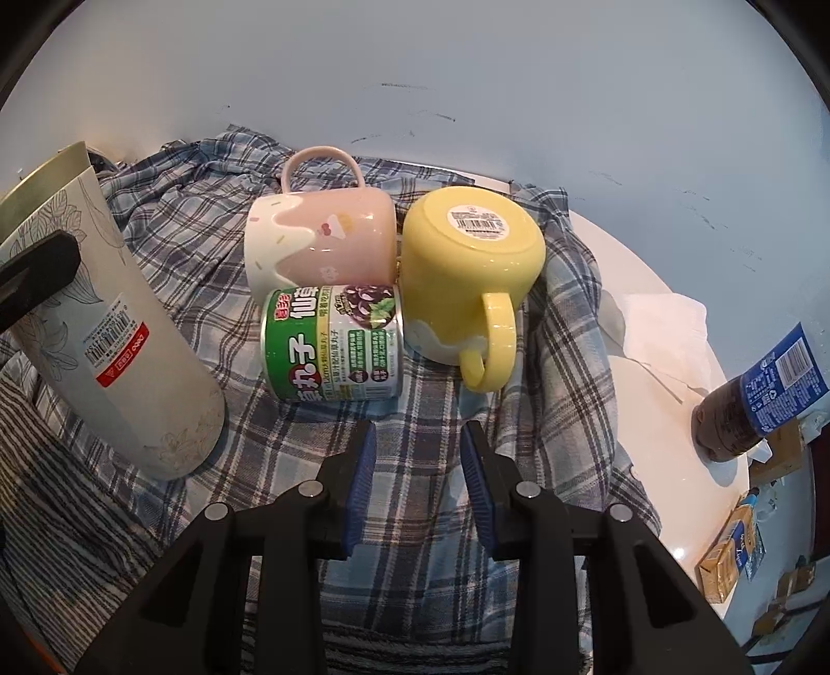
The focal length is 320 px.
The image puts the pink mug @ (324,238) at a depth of 17.1 centimetres.
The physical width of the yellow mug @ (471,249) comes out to 7.0 centimetres.
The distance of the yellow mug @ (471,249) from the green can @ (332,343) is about 8.1 centimetres.
